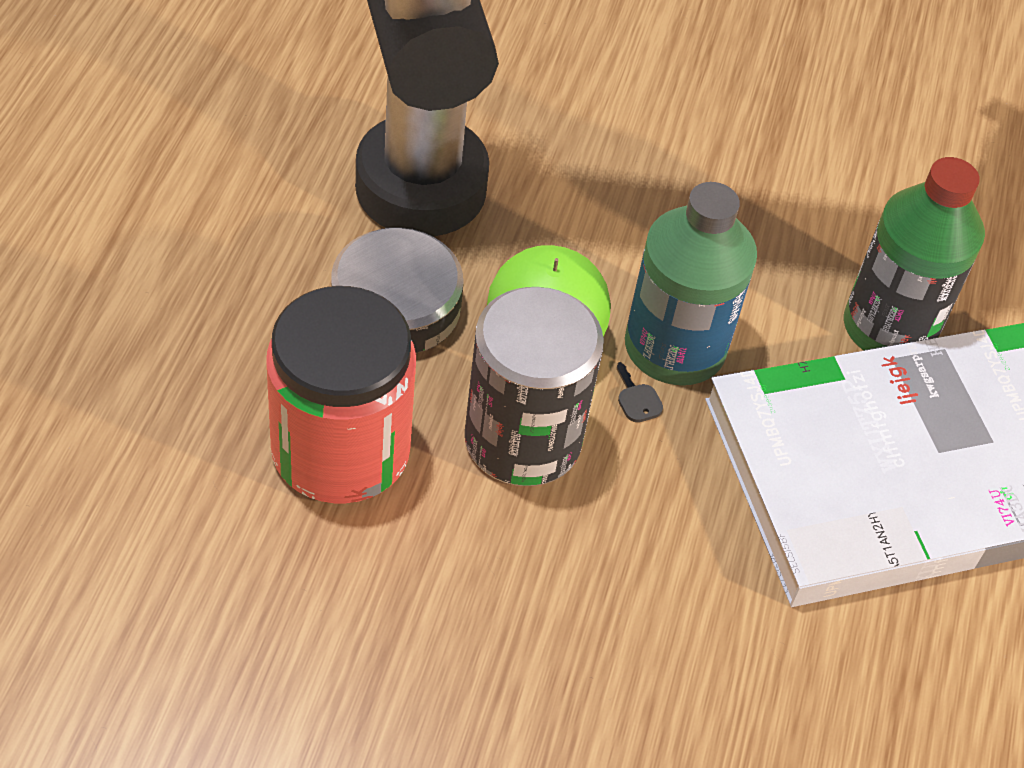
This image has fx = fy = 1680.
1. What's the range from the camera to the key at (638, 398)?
around 1078 mm
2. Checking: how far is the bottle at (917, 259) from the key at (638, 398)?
around 194 mm
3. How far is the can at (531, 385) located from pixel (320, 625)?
around 184 mm
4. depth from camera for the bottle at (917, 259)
around 1039 mm
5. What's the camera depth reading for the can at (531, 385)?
around 948 mm
